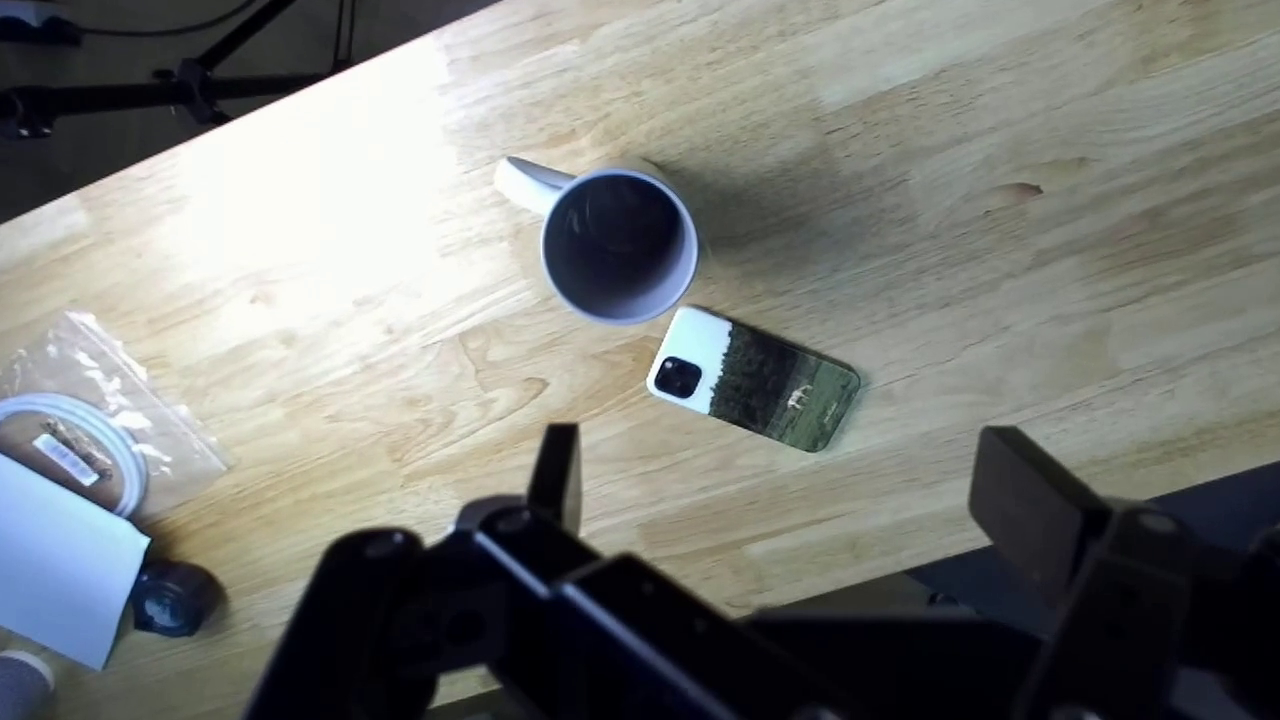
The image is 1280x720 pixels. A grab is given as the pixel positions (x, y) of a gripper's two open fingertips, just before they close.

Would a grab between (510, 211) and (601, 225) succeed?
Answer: Yes

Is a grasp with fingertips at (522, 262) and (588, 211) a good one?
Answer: No

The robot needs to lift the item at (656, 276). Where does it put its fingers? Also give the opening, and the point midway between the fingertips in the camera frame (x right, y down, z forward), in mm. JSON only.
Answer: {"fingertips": [[540, 267], [695, 284]], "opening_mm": 90, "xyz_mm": [-15, -52, 423]}

